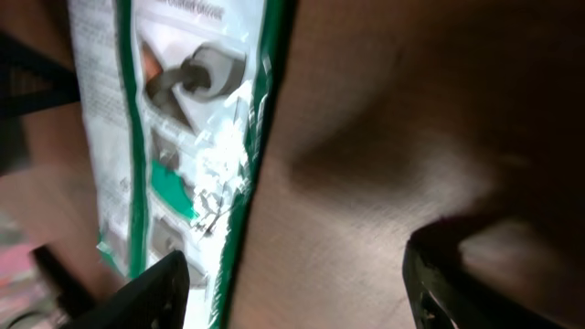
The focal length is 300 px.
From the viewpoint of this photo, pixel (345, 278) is 0.114 meters away.
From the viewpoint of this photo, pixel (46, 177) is 0.316 meters away.
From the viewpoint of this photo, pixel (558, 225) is 0.070 meters away.
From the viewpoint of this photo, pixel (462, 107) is 0.074 meters away.
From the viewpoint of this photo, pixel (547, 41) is 0.062 meters away.
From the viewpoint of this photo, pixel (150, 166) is 0.150 meters away.
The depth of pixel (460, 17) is 0.069 meters.
